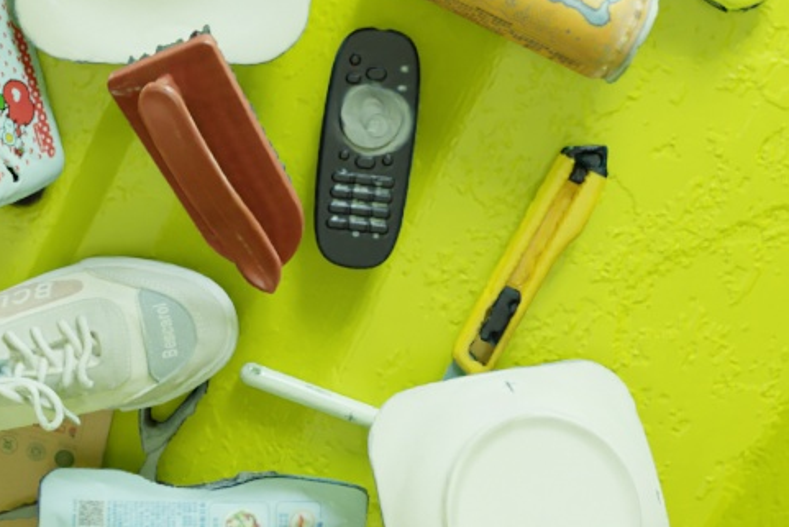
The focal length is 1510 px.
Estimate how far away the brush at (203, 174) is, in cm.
80.8
